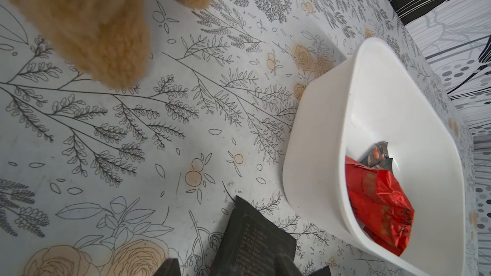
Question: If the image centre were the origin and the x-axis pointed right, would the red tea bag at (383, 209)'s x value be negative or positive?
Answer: positive

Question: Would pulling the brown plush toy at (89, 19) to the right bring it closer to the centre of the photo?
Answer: yes

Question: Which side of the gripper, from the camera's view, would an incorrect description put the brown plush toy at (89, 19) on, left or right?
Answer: right

